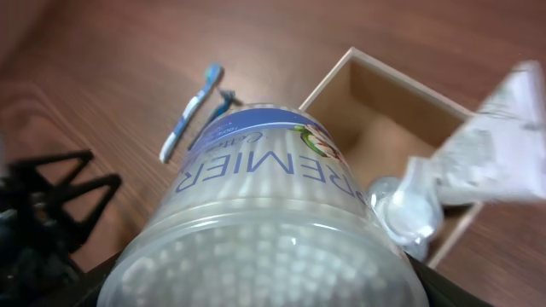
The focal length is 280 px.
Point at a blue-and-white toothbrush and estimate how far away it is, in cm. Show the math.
Position in the image: (215, 72)
Endpoints: (162, 162), (219, 65)
Apparent size = √((219 - 162)² + (162 - 65)²) = 113 px
Real size ≈ 18.6 cm
Distance = focal length · real size / apparent size = 280 · 18.6 / 113 = 46.1 cm
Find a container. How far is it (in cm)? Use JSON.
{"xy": [262, 235], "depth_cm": 6.8}
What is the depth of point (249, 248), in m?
0.070
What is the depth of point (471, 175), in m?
0.195
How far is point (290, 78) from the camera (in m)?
0.429
